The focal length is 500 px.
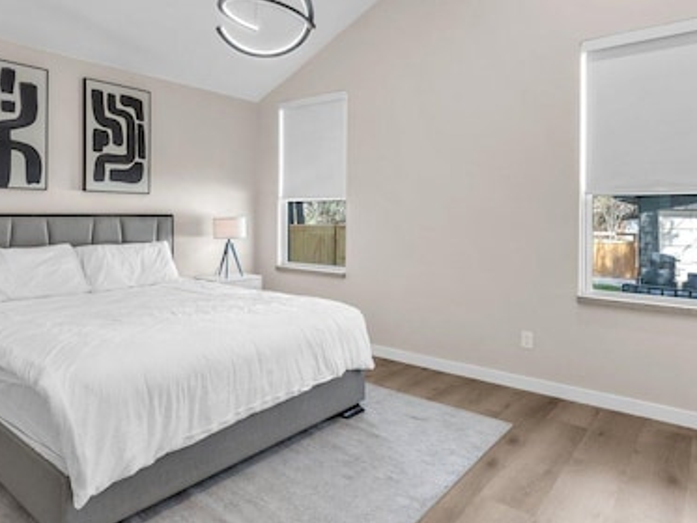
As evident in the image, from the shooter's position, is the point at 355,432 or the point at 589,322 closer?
the point at 355,432

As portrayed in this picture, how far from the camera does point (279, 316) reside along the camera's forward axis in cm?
291

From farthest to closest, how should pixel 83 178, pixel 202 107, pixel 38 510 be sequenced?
pixel 202 107, pixel 83 178, pixel 38 510

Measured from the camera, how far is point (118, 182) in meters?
4.20

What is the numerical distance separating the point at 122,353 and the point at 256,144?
13.3 feet

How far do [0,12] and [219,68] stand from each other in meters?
2.05

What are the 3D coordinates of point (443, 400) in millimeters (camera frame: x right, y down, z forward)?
(628, 979, 3872)

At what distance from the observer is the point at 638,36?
3.61 m

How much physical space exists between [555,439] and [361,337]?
4.13ft

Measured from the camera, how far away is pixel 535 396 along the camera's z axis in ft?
13.4

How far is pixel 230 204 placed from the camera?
5399 mm

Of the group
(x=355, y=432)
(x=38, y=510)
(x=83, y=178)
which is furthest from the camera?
(x=83, y=178)

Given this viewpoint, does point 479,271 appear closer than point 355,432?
No

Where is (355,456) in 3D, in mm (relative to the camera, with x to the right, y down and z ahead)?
(3, 1059, 2894)

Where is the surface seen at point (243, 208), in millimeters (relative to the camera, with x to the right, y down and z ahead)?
(-1238, -624, 5568)

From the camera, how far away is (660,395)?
12.4 ft

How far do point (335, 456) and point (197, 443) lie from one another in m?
0.87

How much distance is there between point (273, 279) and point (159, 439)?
12.1 ft

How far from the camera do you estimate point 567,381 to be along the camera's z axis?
160 inches

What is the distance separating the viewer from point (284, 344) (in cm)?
272

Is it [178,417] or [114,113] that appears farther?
[114,113]

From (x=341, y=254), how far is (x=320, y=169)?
93 centimetres

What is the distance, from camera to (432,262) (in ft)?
14.9
